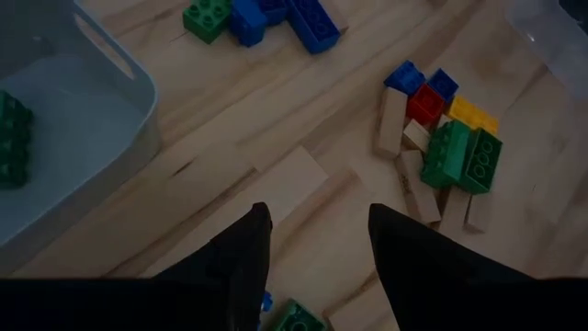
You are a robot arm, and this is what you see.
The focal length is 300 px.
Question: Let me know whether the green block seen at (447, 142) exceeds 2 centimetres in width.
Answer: Yes.

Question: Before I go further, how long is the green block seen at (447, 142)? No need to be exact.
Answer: Roughly 7 centimetres.

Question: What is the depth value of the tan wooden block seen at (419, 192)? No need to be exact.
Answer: Roughly 30 centimetres.

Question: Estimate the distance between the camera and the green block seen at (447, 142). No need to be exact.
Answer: Roughly 29 centimetres.

